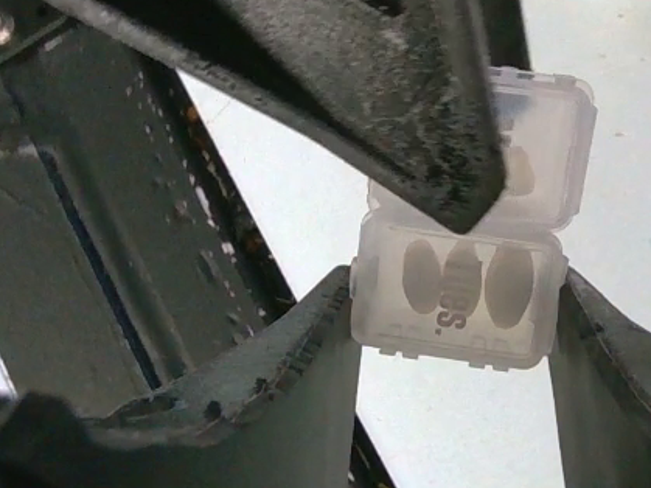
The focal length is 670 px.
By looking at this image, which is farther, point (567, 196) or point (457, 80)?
point (567, 196)

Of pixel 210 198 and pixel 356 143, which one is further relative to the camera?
pixel 210 198

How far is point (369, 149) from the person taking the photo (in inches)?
4.04

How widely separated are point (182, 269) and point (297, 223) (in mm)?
57

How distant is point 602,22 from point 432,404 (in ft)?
0.60

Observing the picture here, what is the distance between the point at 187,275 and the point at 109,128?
0.08 metres

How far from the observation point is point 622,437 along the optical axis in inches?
2.98

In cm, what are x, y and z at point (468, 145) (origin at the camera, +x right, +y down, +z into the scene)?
(2.1, -1.5, 9.8)

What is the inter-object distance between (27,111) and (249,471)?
0.32 meters

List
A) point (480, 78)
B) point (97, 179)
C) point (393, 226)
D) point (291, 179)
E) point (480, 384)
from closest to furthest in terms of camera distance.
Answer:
point (480, 78) → point (393, 226) → point (480, 384) → point (291, 179) → point (97, 179)

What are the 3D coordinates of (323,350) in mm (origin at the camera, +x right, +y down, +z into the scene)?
(0, 16, 103)

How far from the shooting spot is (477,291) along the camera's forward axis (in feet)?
0.40

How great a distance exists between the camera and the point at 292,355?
0.10 m

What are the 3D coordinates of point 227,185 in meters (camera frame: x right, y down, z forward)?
(-0.043, -0.027, 0.322)

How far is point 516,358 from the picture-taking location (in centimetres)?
12.4

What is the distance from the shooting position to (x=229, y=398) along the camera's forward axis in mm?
82

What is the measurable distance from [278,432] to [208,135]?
0.26 metres

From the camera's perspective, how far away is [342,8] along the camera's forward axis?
0.09 m

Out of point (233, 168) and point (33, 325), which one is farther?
point (33, 325)

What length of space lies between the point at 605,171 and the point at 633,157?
0.01 m

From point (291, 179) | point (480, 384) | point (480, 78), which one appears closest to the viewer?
point (480, 78)

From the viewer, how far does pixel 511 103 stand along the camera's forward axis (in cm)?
13.1

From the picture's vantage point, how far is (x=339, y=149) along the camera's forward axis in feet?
0.34
